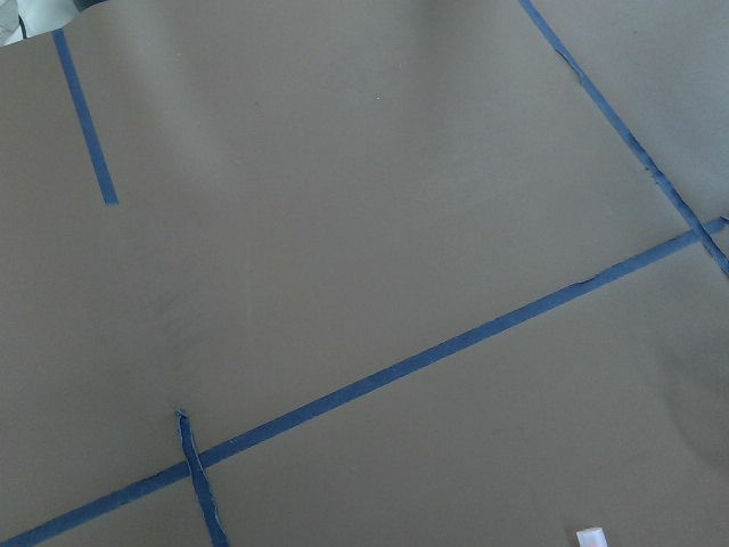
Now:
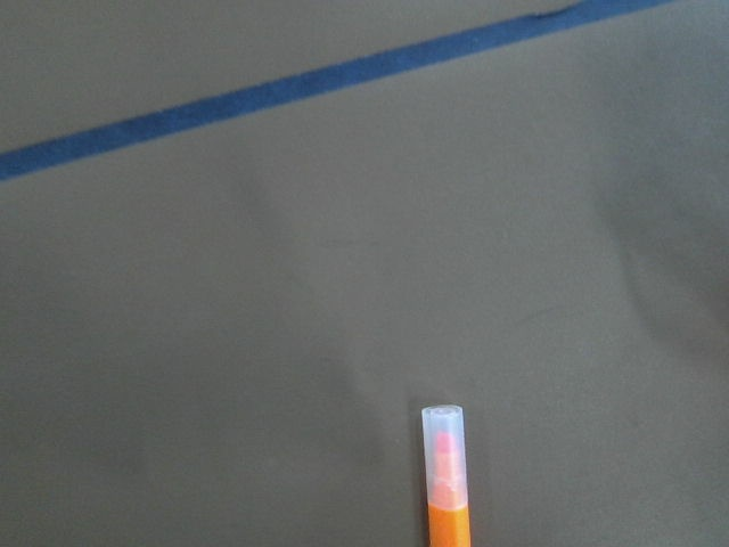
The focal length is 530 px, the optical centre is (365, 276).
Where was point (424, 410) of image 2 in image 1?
[577, 533]
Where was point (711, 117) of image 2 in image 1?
[699, 322]
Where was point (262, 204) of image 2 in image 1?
[451, 413]
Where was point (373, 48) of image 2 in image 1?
[494, 316]
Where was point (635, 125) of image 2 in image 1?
[654, 334]
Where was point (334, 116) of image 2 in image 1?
[481, 356]
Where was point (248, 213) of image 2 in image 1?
[444, 419]
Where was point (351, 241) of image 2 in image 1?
[506, 427]
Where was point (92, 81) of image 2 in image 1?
[349, 357]
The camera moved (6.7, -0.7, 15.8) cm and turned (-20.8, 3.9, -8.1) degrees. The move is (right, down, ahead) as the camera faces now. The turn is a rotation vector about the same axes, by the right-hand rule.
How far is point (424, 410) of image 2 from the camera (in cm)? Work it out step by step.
In image 1: (577, 533)
Lens distortion: small
With the camera's turn undone = (577, 533) rotated by (20.8, -3.9, 8.1) degrees = (496, 341)
Disparity in x = 496 - 424 = 72 px
Pixels from centre = 496 - 365 = 131 px
Depth = (focal length · move right - pixels from centre · move ahead) / disparity = (530 · 6.7 - 131 · 15.8) / 72 = (3551 - 2069.8) / 72 = 1481.2 / 72 = 20.6 cm
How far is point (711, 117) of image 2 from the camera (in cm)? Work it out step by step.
In image 1: (699, 322)
Lens distortion: small
With the camera's turn undone = (699, 322) rotated by (20.8, -3.9, 8.1) degrees = (660, 173)
Disparity in y = 173 - 117 = 56 px
Pixels from centre = 173 - 276 = -103 px
Depth = (focal length · move down - pixels from centre · move ahead) / disparity = (530 · (-0.7) - (-103) · 15.8) / 56 = (-371 - (-1627.4)) / 56 = 1256.4 / 56 = 22.4 cm
